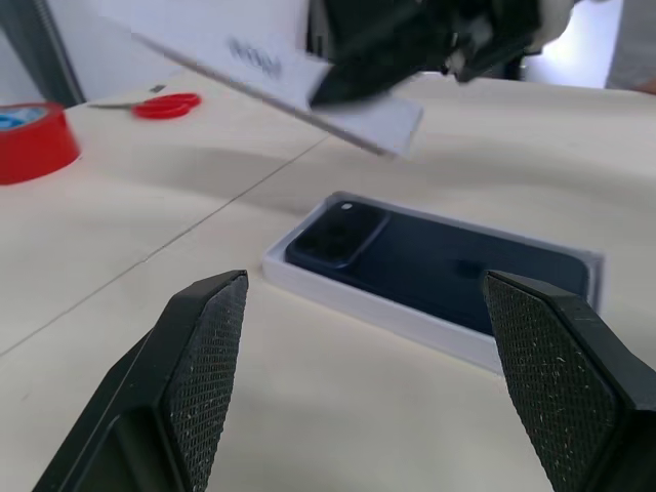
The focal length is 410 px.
[request] Depth of the point at 352,292 from the viewer? In inches, please. Number only.
[reply] 8.4
[request] i need the depth for the point at 41,16
In inches, please. Number only.
[reply] 31.2
[request] Find the distance between the point at 508,32 and the camera. In inches, please. Number only.
[reply] 6.8
[request] Need depth of the point at 197,260 from the camera. In inches, please. Number only.
[reply] 10.7
[request] Tell me if the point at 408,73 is nearer to the camera than 3 in. True or false?
[reply] false
[request] Tell me the distance from the viewpoint to the point at 174,222. In inches, please. Number only.
[reply] 12.4
[request] is the point at 317,97 closer than 10 in to the camera
True or false?
[reply] true
[request] Distance between the point at 317,97 and the point at 41,16 please
In inches, please. Number only.
[reply] 35.9
